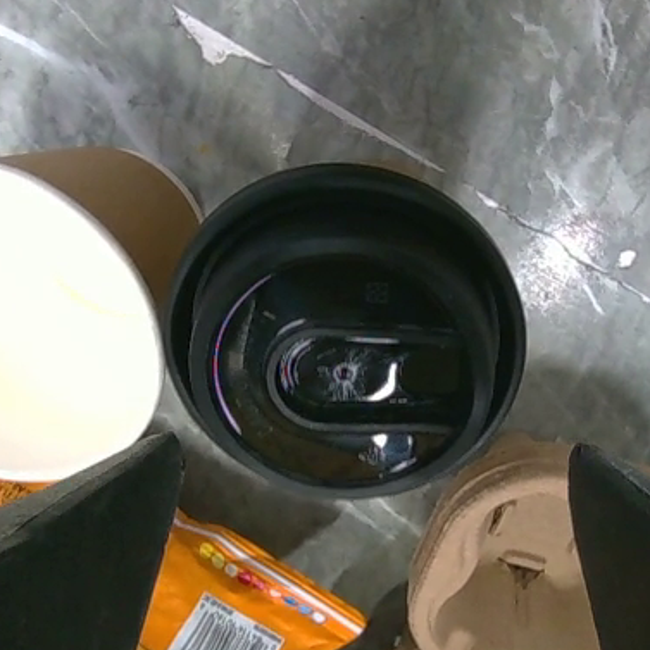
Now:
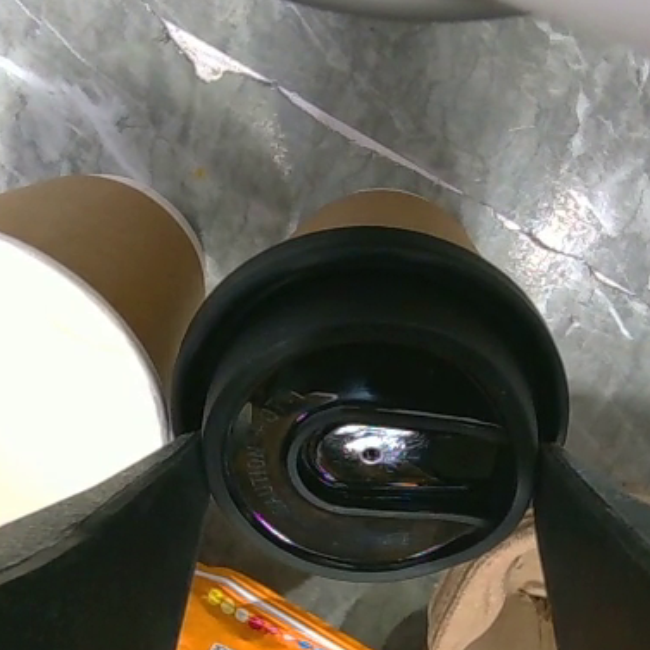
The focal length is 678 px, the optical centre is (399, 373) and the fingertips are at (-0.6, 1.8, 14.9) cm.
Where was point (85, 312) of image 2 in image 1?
[91, 255]
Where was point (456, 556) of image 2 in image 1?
[424, 471]
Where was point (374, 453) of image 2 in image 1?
[346, 371]
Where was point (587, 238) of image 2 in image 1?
[560, 216]
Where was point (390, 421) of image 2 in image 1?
[359, 334]
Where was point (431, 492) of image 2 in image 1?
[401, 407]
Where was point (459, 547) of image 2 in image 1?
[426, 460]
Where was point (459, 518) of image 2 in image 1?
[426, 427]
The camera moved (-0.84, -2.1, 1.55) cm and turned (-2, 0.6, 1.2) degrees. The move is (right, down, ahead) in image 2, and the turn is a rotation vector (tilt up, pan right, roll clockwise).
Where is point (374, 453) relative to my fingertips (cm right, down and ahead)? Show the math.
In image 1: (346, 371)
Lens distortion: small
With the camera's turn undone = (346, 371) rotated by (2, -0.6, -1.2) degrees = (339, 348)
Shift in y = 348 - 453 = -105 px
Pixels from centre = 348 - 373 = -25 px
Depth = (focal length · move down - pixels from centre · move ahead) / shift = (678 · (-2.1) - (-25) · 1.55) / (-105) = (-1423.8 - (-38.75)) / (-105) = -1385.05 / (-105) = 13.2 cm
Right of the camera = (x - centre x) · depth / focal length = (374 - 399) · 13.2 / 678 = -0.5 cm
Down from the camera = (y - centre y) · depth / focal length = (453 - 373) · 13.2 / 678 = 1.6 cm
From the fingertips = (right, down, depth) - fingertips = (-0.5, 1.6, 13.2) - (-0.6, 1.8, 14.9) = (0.1, -0.2, -1.7) cm
Between the fingers? maybe
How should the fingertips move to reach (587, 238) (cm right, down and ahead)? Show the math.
In image 1: (560, 216)
Lens distortion: small
With the camera's turn undone = (560, 216) rotated by (2, -0.6, -1.2) degrees = (550, 188)
Shift in y = 188 - 238 = -50 px
Pixels from centre = 188 - 373 = -185 px
Depth = (focal length · move down - pixels from centre · move ahead) / shift = (678 · (-2.1) - (-185) · 1.55) / (-50) = (-1423.8 - (-286.75)) / (-50) = -1137.05 / (-50) = 22.7 cm
Right of the camera = (x - centre x) · depth / focal length = (587 - 399) · 22.7 / 678 = 6.3 cm
Down from the camera = (y - centre y) · depth / focal length = (238 - 373) · 22.7 / 678 = -4.5 cm
From the fingertips = (right, down, depth) - fingertips = (6.3, -4.5, 22.7) - (-0.6, 1.8, 14.9) = (6.9, -6.3, 7.8) cm
Between the fingers? no
